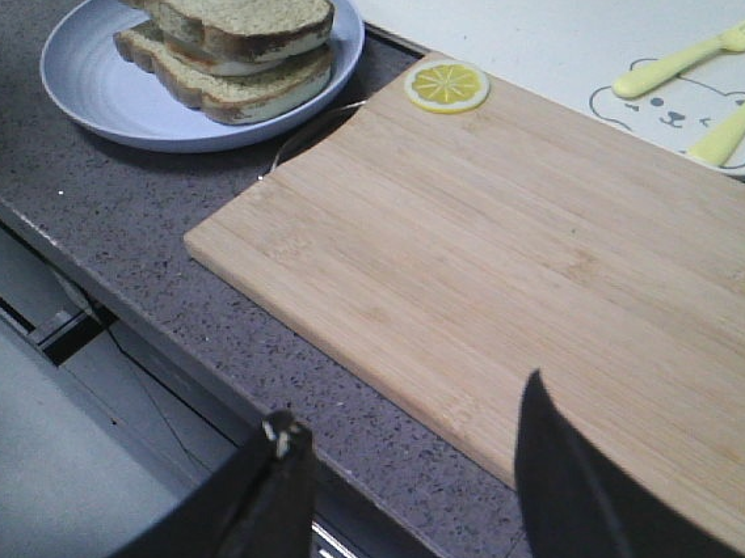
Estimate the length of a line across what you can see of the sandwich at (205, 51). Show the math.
Actual span ≈ 16.1 cm
Endpoints: (118, 51), (331, 51)
Span in the image = 331 - 118 = 213 px
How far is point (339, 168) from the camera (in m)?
0.40
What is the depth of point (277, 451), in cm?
9.5
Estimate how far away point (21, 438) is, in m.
1.21
